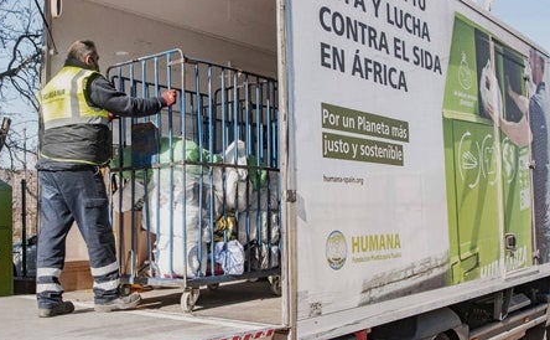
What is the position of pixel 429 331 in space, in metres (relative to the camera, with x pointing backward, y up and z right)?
(-4.57, -1.09, 1.04)

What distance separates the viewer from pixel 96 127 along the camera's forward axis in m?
3.93

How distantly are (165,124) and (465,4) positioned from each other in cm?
264

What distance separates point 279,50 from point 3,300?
8.42ft

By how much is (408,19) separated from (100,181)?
228cm

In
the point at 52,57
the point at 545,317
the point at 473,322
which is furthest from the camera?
the point at 545,317

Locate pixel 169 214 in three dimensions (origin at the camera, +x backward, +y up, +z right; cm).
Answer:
(-415, -27, -66)

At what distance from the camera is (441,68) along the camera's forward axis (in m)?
4.89

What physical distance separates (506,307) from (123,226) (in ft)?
12.0

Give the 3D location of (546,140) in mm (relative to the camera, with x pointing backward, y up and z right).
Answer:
(-7173, 311, 2879)

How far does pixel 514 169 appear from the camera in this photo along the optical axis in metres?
6.16

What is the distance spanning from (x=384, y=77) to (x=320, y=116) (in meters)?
0.85

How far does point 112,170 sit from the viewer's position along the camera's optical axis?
179 inches

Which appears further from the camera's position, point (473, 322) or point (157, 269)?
point (473, 322)

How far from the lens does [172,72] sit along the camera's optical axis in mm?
5903

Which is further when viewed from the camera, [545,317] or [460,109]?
[545,317]

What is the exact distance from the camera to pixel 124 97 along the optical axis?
3.89 metres

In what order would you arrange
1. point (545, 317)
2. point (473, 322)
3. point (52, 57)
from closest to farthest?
point (52, 57), point (473, 322), point (545, 317)

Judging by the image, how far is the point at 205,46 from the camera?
6286mm

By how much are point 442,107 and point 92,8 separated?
2.82 metres

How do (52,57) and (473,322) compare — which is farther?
(473,322)

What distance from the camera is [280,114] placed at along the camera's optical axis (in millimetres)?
3307

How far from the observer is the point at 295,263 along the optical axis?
3.27m
